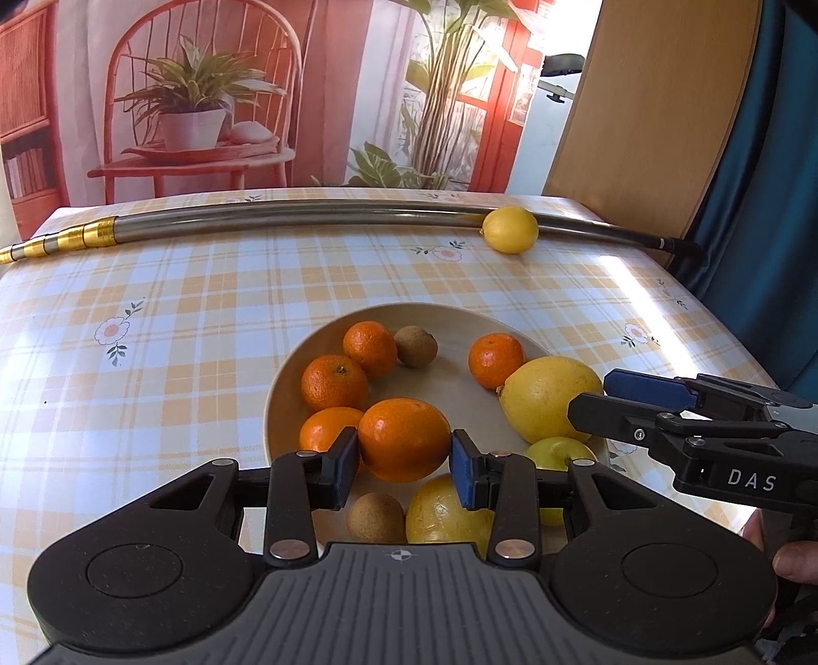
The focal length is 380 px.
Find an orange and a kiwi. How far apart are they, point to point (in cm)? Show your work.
Orange: at (404, 437), depth ~ 13.5 cm
Kiwi: at (415, 345), depth ~ 24.4 cm
Gap across the image ~ 3.4 cm
Depth gap = 24.4 - 13.5 = 10.9 cm
Straight-line distance = sqrt(gap across the image**2 + depth gap**2) = sqrt(3.4**2 + 10.9**2) = 11.4 cm
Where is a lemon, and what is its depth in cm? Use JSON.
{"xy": [509, 229], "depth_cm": 38.3}
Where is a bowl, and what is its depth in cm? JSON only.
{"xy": [444, 384], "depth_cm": 25.2}
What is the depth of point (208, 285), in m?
0.289
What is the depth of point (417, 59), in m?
0.602
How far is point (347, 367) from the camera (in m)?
0.205
